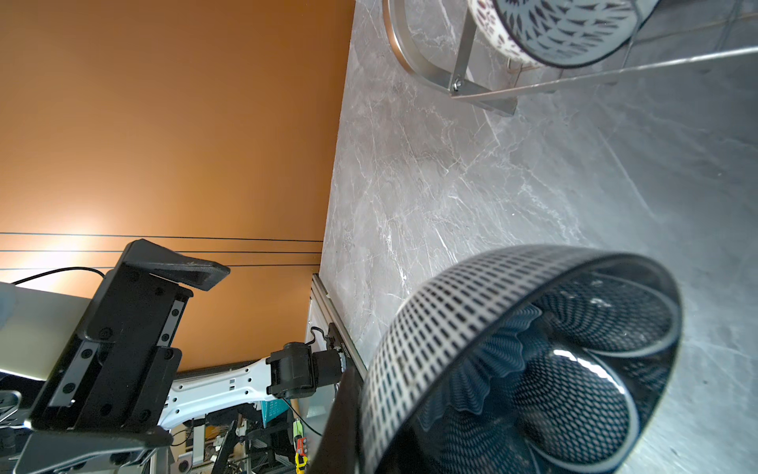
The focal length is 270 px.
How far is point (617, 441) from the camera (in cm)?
10.1
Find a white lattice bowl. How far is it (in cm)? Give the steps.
Location: (561, 33)
Edge pixels: (484, 33), (631, 33)
Size in the image = 631 - 484 = 147 px
Physical size ≈ 7.8 cm
Distance = focal length × physical size / size in the image = 270 × 7.8 / 147 = 14.3 cm
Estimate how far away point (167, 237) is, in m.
0.639
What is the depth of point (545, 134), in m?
0.217
